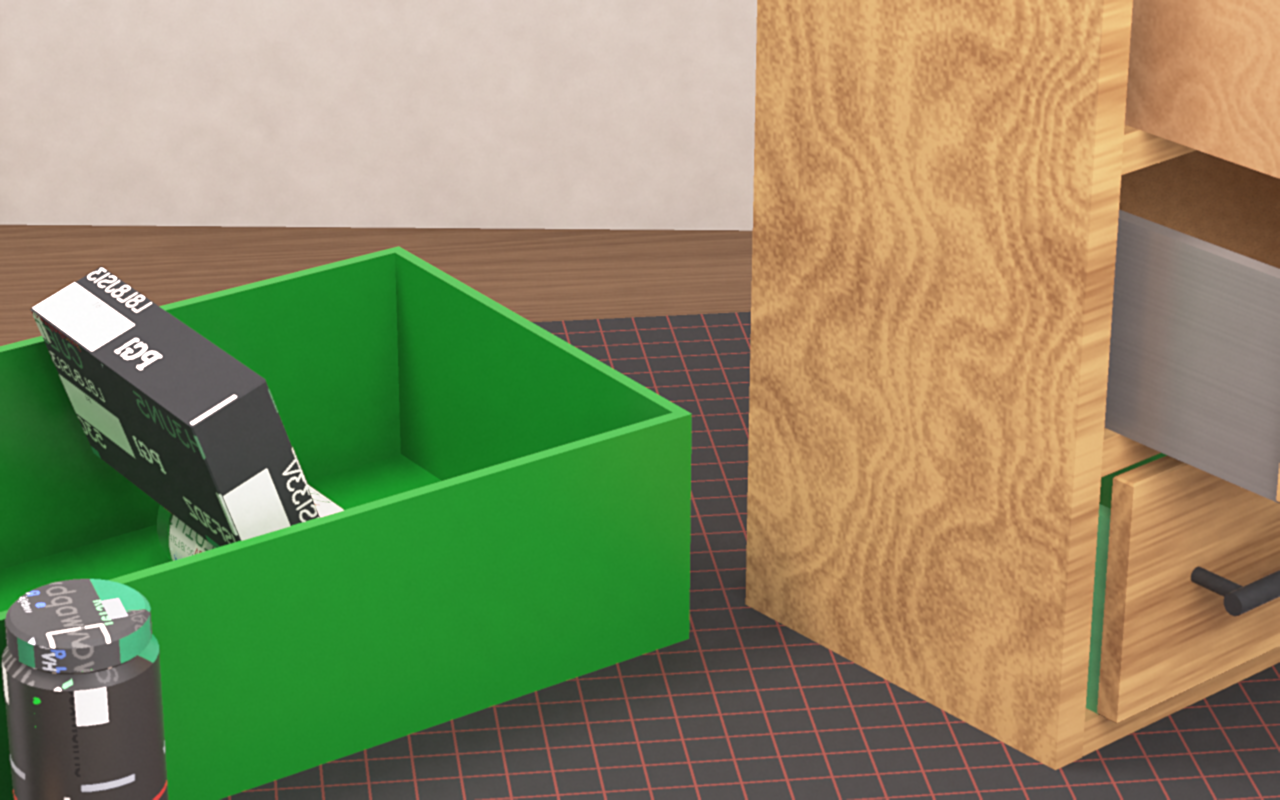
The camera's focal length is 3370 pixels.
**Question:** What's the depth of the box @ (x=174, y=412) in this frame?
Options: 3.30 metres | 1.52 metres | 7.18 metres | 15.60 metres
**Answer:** 1.52 metres

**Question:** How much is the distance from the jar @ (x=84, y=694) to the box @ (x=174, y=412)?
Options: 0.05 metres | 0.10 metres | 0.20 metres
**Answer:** 0.20 metres

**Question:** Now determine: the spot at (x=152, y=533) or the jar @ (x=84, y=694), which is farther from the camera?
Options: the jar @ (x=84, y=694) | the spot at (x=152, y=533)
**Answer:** the spot at (x=152, y=533)

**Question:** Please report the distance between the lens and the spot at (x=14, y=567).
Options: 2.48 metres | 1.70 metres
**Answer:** 1.70 metres

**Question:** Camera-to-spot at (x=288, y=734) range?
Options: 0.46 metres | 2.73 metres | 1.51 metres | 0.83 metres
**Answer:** 1.51 metres

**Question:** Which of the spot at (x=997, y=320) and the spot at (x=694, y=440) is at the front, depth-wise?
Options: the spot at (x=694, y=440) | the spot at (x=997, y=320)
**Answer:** the spot at (x=997, y=320)

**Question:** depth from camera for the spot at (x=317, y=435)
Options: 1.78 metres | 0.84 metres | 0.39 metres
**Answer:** 1.78 metres

